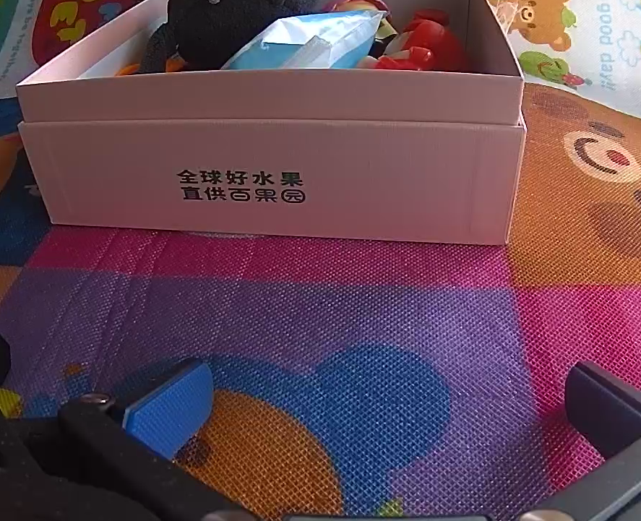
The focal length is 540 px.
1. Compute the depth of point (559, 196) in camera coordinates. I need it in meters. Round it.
0.22 meters
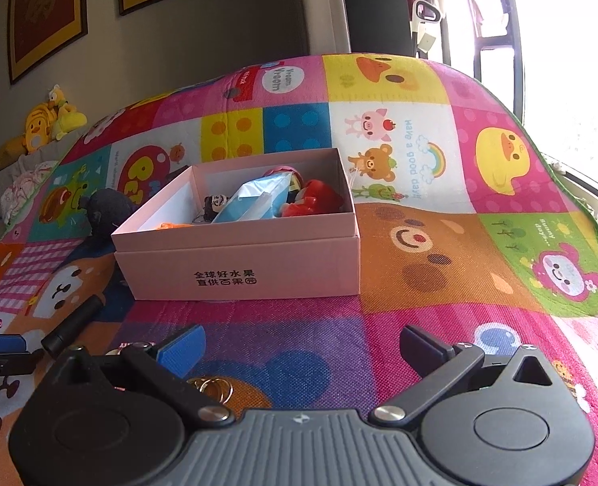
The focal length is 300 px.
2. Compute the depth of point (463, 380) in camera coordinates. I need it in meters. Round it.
0.07 meters
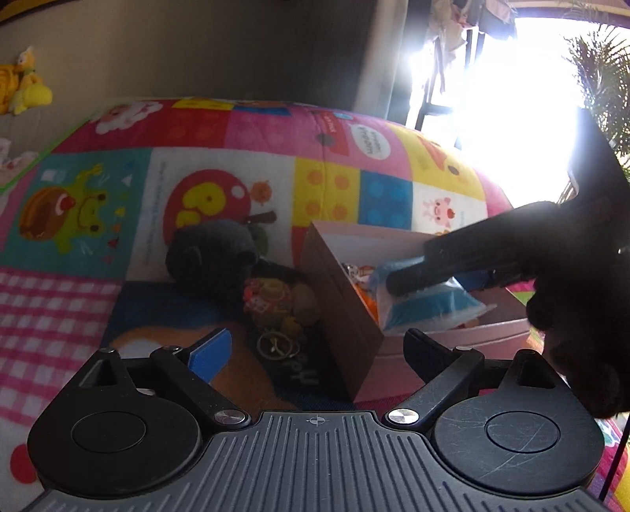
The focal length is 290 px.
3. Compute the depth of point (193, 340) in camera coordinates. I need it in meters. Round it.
0.23 meters
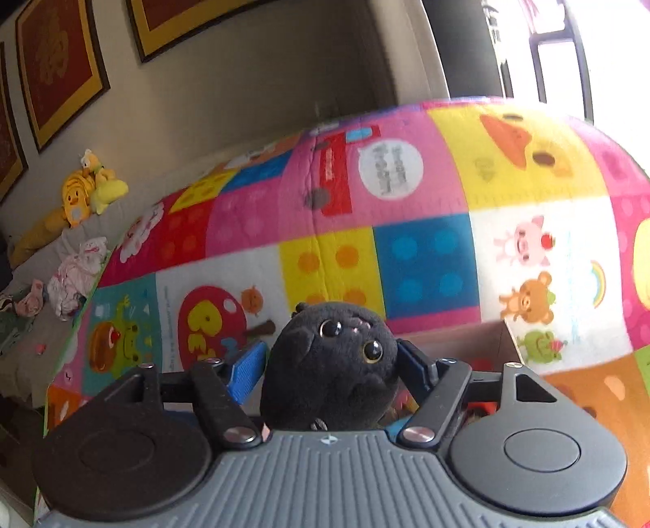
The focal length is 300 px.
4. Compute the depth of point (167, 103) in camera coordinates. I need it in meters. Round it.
0.96 meters
